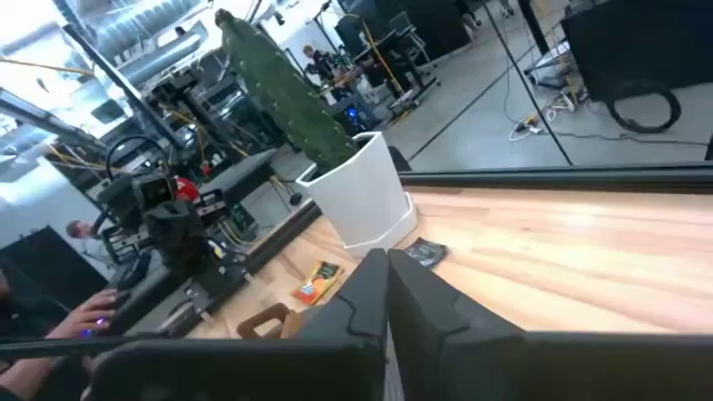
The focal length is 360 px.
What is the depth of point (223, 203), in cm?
60.8
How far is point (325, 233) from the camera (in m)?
0.699
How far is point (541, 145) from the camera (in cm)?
220.1
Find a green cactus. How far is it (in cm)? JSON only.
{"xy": [279, 88], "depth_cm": 45.8}
